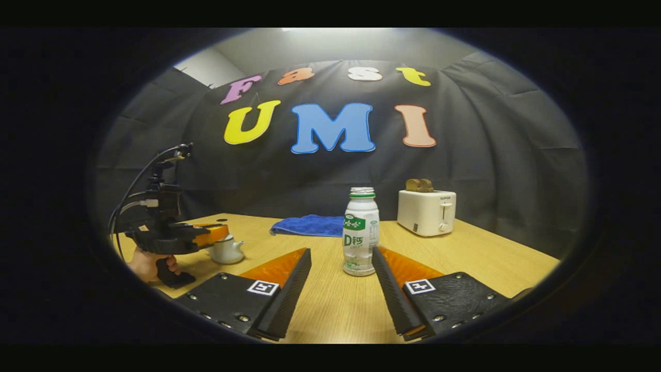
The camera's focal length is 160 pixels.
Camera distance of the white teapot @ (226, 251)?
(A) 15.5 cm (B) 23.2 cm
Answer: B
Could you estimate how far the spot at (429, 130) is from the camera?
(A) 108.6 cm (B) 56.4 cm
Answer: B
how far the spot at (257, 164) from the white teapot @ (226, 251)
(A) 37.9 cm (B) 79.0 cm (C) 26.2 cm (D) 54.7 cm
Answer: D
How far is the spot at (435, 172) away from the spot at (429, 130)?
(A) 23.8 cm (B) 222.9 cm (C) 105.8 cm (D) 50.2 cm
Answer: A
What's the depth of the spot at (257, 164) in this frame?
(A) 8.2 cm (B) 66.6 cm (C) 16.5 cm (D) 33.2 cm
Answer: B
